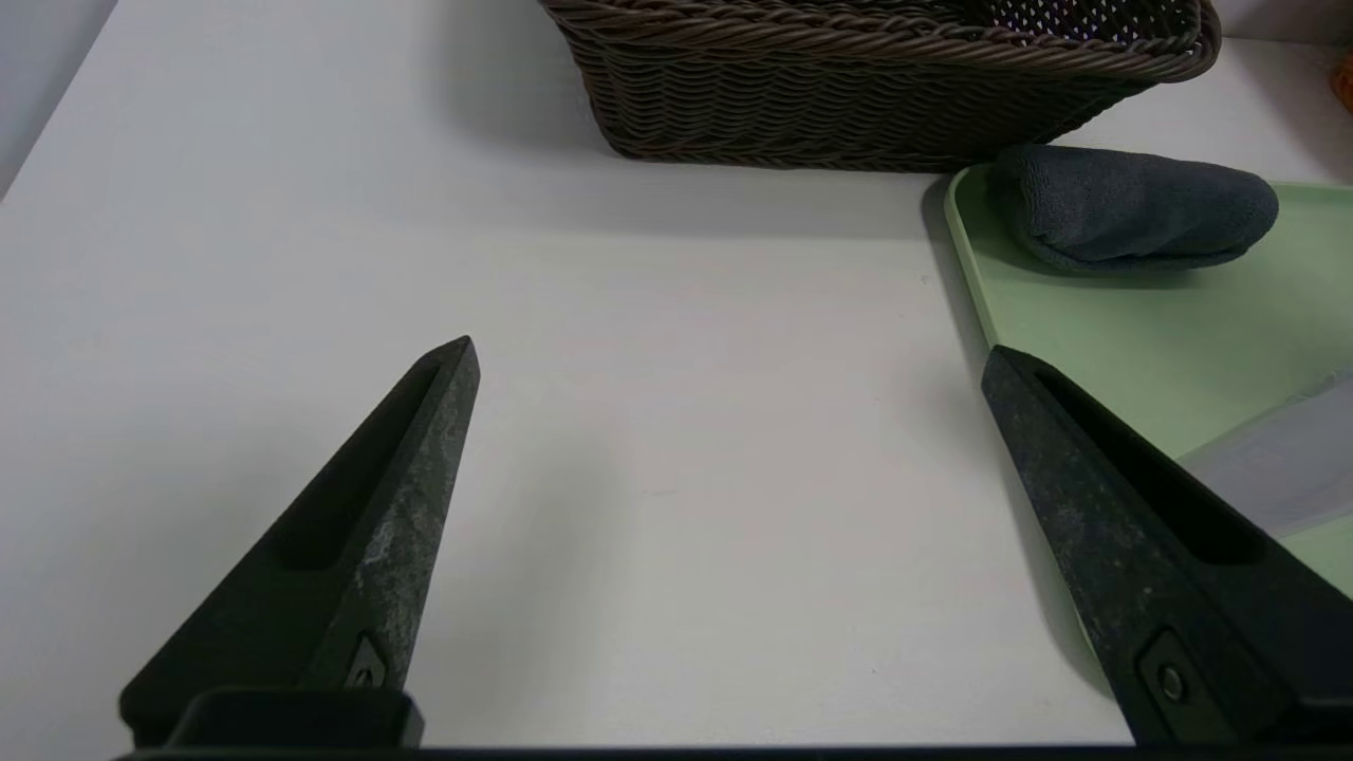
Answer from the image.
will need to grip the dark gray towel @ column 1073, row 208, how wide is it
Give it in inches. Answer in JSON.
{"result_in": 2.1}
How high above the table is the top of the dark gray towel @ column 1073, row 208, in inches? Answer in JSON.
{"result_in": 2.1}
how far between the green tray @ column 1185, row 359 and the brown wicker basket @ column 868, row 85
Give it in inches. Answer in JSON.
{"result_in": 7.9}
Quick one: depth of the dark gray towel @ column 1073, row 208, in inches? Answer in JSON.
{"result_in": 12.1}
